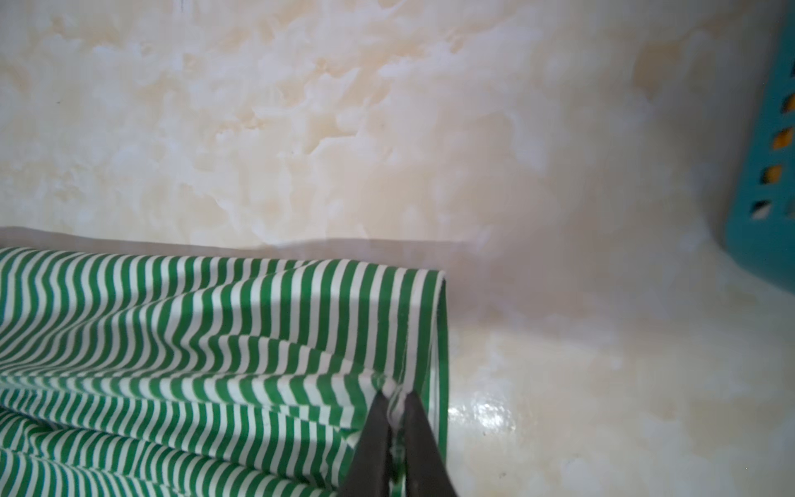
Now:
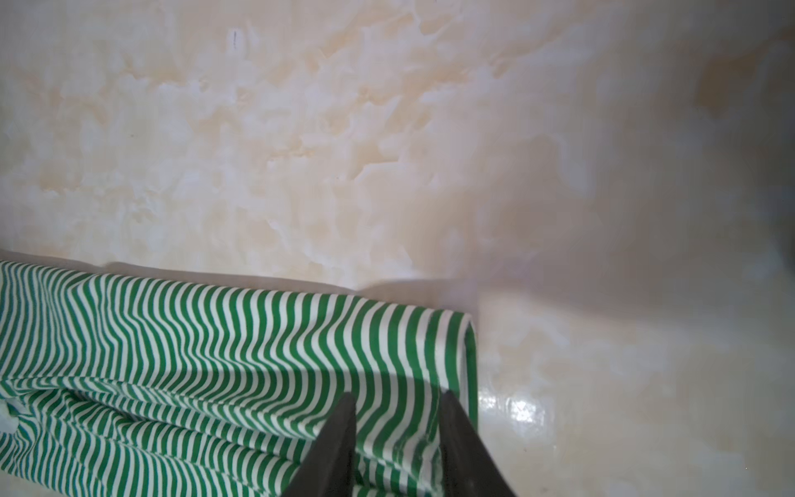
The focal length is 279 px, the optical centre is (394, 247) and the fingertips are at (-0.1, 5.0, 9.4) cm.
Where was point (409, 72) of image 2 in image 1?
[368, 45]
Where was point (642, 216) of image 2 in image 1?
[590, 192]
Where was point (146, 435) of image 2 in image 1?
[67, 446]
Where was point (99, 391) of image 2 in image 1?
[5, 390]
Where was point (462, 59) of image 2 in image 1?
[420, 33]
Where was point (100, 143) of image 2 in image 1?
[19, 110]
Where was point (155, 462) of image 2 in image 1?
[78, 478]
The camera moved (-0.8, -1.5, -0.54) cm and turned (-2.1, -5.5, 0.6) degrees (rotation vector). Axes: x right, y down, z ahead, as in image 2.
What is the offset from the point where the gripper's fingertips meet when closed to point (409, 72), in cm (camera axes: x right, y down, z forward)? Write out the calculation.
Same point in image 1: (368, 45)
Lens distortion: small
With the camera's turn undone = (368, 45) rotated by (2.1, 5.5, -0.6) degrees = (392, 30)
Parallax in y = 30 - 72 = -42 px
Pixels from centre = 30 - 247 = -217 px
Depth = (focal length · move down - pixels from centre · move ahead) / parallax = (279 · (-1.5) - (-217) · (-0.54)) / (-42) = (-418.5 - 117.18) / (-42) = -535.68 / (-42) = 12.8 cm
Right of the camera ≈ 0.7 cm
Down from the camera ≈ -7.6 cm
Offset = (right, down, depth) - fingertips = (0.7, -7.6, 12.8) - (-0.1, 5.0, 9.4) = (0.8, -12.6, 3.4) cm
Would closing now pinch that exact spot? no
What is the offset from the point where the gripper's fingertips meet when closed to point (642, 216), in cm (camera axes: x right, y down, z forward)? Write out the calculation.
Same point in image 1: (590, 192)
Lens distortion: small
With the camera's turn undone = (590, 192) rotated by (2.1, 5.5, -0.6) degrees = (634, 174)
Parallax in y = 174 - 216 = -42 px
Pixels from centre = 174 - 247 = -73 px
Depth = (focal length · move down - pixels from centre · move ahead) / parallax = (279 · (-1.5) - (-73) · (-0.54)) / (-42) = (-418.5 - 39.42) / (-42) = -457.92 / (-42) = 10.9 cm
Right of the camera = (x - centre x) · depth / focal length = (642 - 394) · 10.9 / 279 = 9.7 cm
Down from the camera = (y - centre y) · depth / focal length = (216 - 247) · 10.9 / 279 = -1.2 cm
Offset = (right, down, depth) - fingertips = (9.7, -1.2, 10.9) - (-0.1, 5.0, 9.4) = (9.8, -6.2, 1.5) cm
Would closing now pinch that exact spot? no
